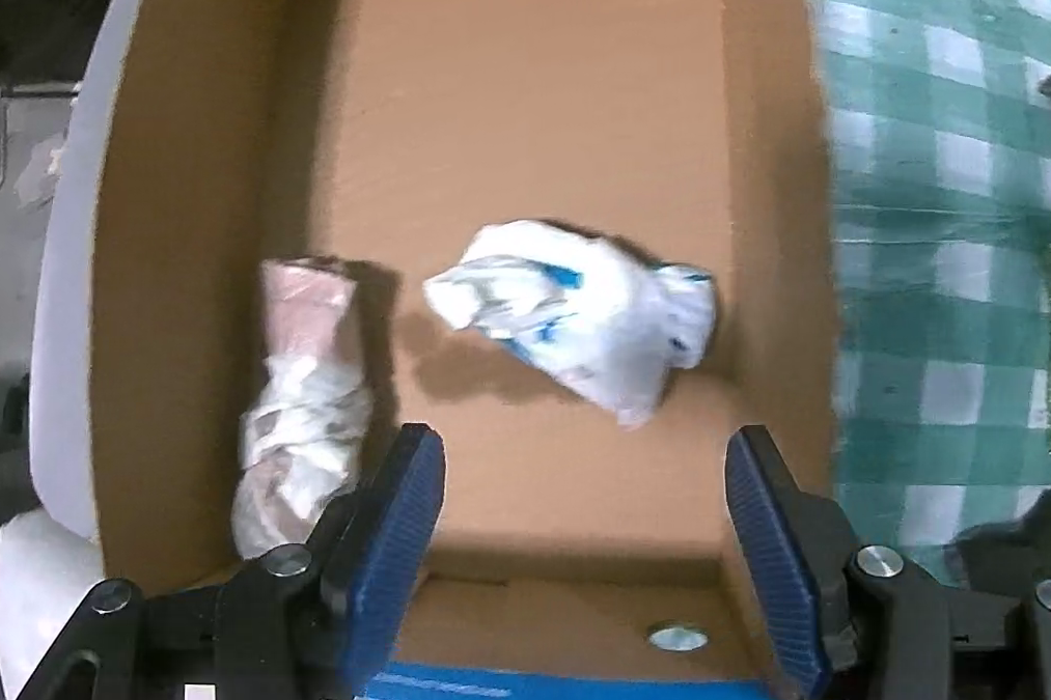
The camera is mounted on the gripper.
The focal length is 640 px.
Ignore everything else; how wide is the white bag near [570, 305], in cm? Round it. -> Roughly 5 centimetres.
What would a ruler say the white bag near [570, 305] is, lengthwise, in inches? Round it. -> Around 4 inches, longest side.
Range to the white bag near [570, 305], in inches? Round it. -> Maybe 9 inches.
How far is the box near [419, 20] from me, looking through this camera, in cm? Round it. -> Estimated at 28 centimetres.
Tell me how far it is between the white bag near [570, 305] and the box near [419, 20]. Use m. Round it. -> That's roughly 0.16 metres.
